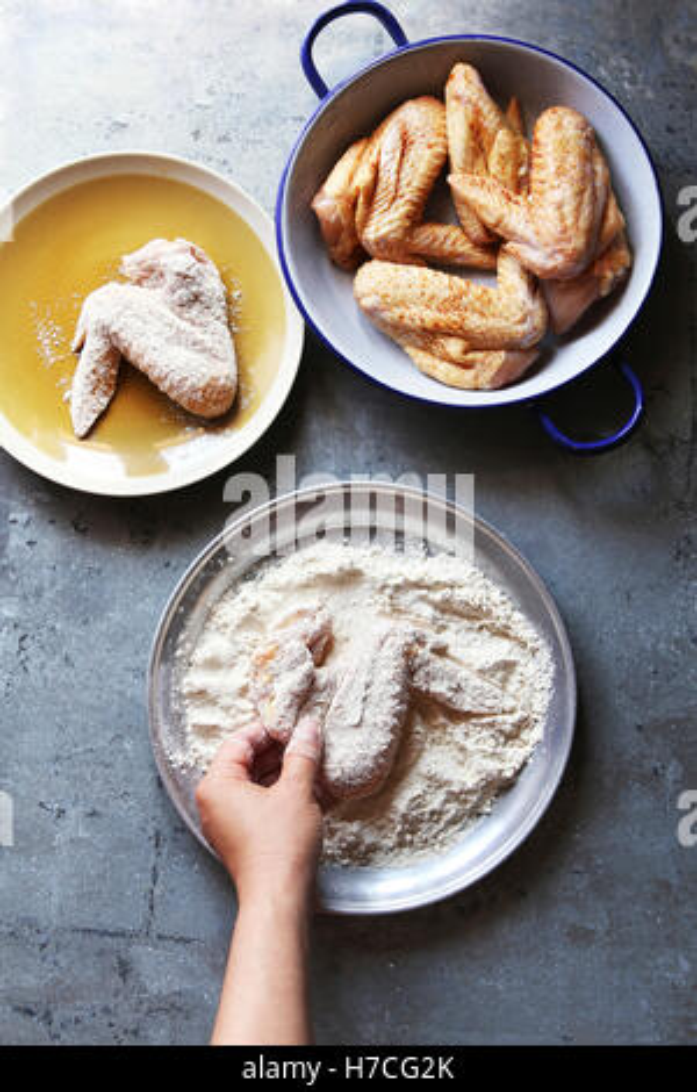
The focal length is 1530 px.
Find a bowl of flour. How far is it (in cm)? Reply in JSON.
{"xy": [442, 730], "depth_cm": 97.9}
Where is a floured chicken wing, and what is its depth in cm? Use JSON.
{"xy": [156, 333], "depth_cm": 98.6}
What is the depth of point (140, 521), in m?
1.017
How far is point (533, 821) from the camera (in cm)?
97.3
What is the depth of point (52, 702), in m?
1.011
